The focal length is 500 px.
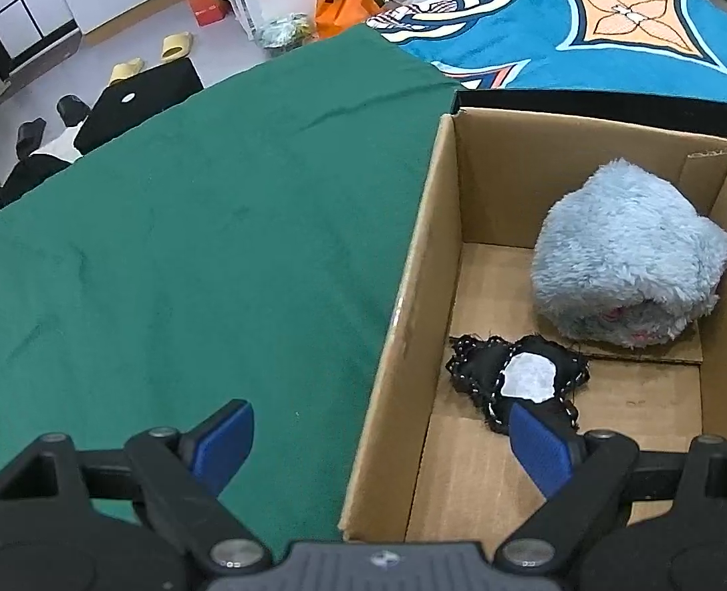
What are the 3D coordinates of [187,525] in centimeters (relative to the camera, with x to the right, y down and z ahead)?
(-2.7, 3.5, 6.6)

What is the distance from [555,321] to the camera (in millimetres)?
229

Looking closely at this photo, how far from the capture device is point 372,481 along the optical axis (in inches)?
5.63

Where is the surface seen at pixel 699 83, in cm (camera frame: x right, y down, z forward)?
(30.5, -19.3, 34.7)

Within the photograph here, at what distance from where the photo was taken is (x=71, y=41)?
2.207 meters

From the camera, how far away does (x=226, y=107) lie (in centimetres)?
47.0

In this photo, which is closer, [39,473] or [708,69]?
[39,473]

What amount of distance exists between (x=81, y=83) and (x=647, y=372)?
7.631ft

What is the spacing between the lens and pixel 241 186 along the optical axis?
393 millimetres

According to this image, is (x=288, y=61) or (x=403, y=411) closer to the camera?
(x=403, y=411)

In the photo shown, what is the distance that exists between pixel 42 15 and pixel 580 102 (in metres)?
3.129

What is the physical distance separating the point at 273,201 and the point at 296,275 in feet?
0.260

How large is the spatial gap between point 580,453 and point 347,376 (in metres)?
0.191

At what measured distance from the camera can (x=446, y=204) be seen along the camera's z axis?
224 millimetres

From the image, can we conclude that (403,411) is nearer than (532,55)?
Yes

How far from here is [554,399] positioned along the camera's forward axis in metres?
0.208

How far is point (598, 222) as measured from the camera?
0.189 metres
